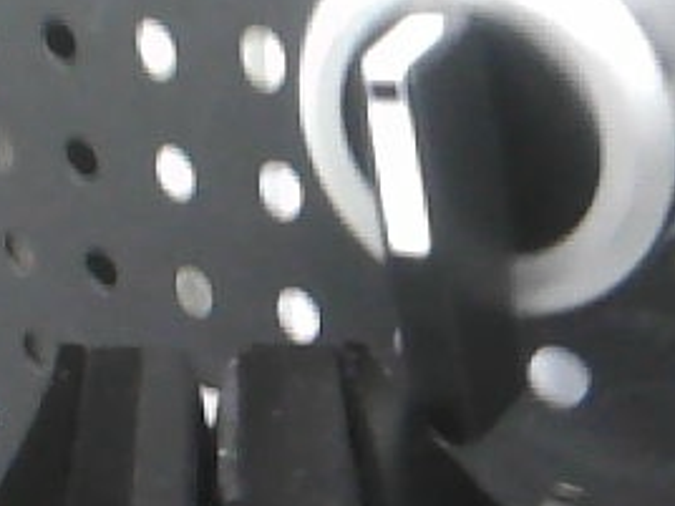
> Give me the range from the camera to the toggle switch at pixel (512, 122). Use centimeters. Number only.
11.6
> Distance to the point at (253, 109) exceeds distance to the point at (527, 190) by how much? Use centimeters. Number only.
3.2
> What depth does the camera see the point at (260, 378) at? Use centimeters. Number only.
10.9
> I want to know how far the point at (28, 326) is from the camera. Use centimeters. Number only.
19.0
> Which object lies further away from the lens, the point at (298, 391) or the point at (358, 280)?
point at (358, 280)
